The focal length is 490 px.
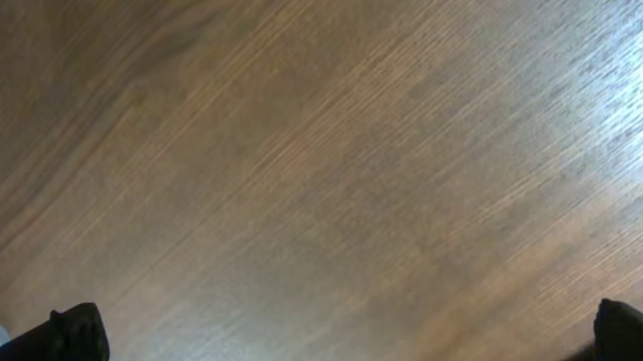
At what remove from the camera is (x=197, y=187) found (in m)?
0.292

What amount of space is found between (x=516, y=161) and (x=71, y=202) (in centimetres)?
26.6

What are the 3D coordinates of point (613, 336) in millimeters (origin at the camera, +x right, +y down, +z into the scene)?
(53, 28, 88)

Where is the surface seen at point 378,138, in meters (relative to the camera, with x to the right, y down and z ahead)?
(0.032, -0.024, 0.270)

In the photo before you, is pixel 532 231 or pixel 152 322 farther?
pixel 152 322

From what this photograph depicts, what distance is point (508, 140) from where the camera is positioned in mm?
264

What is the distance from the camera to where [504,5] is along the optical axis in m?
0.234

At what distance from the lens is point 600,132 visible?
25.8 cm

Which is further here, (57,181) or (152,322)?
(152,322)

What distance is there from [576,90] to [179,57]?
0.212 meters

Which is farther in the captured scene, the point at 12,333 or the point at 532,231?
the point at 12,333

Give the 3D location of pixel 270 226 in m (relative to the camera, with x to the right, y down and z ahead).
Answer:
(-0.031, 0.028, 0.299)

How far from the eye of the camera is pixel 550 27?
237mm

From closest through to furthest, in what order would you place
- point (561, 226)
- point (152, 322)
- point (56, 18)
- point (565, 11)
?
point (565, 11), point (56, 18), point (561, 226), point (152, 322)

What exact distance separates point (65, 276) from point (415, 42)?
0.876 ft

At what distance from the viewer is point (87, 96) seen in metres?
0.272

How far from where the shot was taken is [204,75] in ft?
0.860

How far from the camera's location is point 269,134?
0.897 feet

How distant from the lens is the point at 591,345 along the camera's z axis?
0.319m

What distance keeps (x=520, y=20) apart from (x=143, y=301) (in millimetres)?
287

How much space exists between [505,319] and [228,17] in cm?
25.1

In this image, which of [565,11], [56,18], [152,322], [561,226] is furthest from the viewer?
[152,322]

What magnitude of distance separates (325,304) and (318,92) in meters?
0.142
